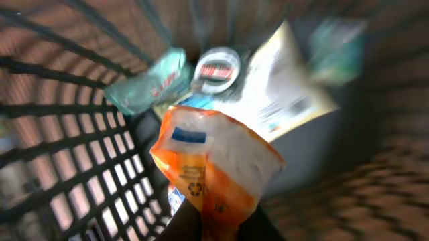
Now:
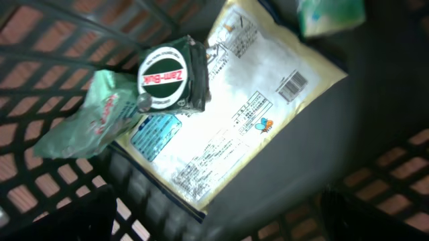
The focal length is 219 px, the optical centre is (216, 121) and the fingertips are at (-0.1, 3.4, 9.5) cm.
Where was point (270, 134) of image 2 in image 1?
[275, 135]
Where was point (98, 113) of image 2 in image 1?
[159, 81]
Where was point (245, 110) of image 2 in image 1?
[265, 112]
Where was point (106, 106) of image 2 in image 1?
[168, 78]
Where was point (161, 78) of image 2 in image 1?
[215, 73]
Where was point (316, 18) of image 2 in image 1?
[325, 69]
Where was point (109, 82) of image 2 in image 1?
[180, 63]
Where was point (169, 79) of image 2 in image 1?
[220, 75]
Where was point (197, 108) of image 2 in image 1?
[233, 99]
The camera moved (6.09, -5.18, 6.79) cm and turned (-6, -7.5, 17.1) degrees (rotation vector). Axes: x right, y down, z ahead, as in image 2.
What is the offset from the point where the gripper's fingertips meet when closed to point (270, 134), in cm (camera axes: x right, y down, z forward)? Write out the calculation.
Match in image 1: (275, 135)
Lens distortion: small
With the camera's turn undone = (275, 135) rotated by (6, 7.5, -17.1) degrees = (305, 89)
Parallax in y = 89 - 134 = -45 px
Pixels from centre = 89 - 121 = -32 px
Depth = (focal length · move down - pixels from centre · move ahead) / parallax = (219 · (-5.18) - (-32) · 6.79) / (-45) = (-1134.42 - (-217.28)) / (-45) = -917.14 / (-45) = 20.4 cm
Right of the camera = (x - centre x) · depth / focal length = (270 - 216) · 20.4 / 219 = 5.0 cm
Down from the camera = (y - centre y) · depth / focal length = (134 - 121) · 20.4 / 219 = 1.2 cm
Offset = (right, down, depth) - fingertips = (5.0, 1.2, 20.4) - (-0.1, 3.4, 9.5) = (5.1, -2.2, 10.9) cm
Between the fingers? no
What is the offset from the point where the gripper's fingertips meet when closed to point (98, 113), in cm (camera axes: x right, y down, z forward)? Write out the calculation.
Match in image 1: (159, 81)
Lens distortion: small
With the camera's turn undone = (159, 81) rotated by (6, 7.5, -17.1) degrees = (175, 73)
Parallax in x = 175 - 98 = 77 px
Pixels from centre = 175 - 216 = -41 px
Depth = (focal length · move right - pixels from centre · move ahead) / parallax = (219 · 6.09 - (-41) · 6.79) / 77 = (1333.71 - (-278.39)) / 77 = 1612.1 / 77 = 20.9 cm
Right of the camera ≈ -11.4 cm
Down from the camera ≈ -0.7 cm
Offset = (right, down, depth) - fingertips = (-11.4, -0.7, 20.9) - (-0.1, 3.4, 9.5) = (-11.3, -4.1, 11.4) cm
Between the fingers? no
